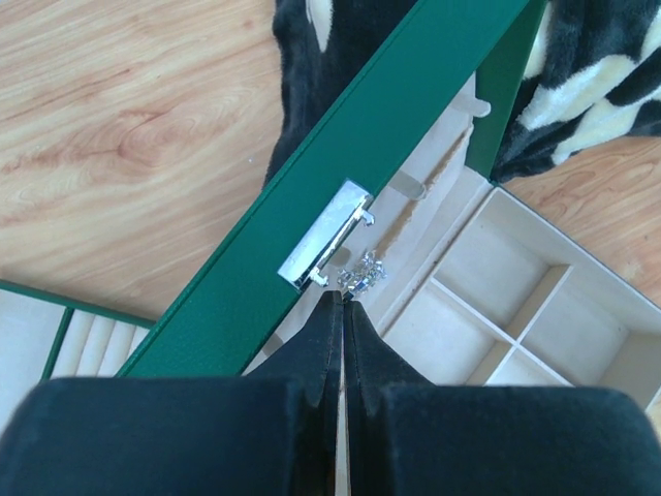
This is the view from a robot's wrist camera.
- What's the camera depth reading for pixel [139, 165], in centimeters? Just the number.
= 35.1
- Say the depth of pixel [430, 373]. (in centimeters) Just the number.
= 32.9
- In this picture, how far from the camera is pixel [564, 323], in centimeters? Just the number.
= 33.5
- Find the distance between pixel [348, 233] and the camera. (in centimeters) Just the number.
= 12.2
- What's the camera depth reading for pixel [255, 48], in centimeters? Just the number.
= 36.2
